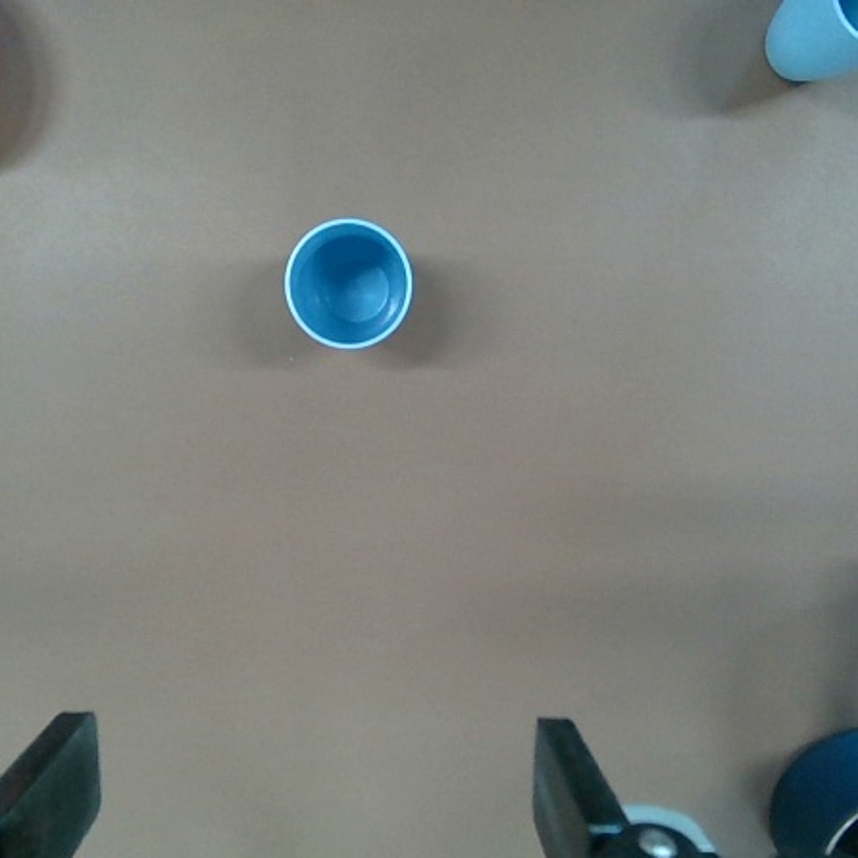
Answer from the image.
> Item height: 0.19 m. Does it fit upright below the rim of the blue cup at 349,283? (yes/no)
No.
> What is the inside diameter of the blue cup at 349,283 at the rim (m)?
Approximately 0.07 m.
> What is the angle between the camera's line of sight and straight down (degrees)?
Approximately 9°.
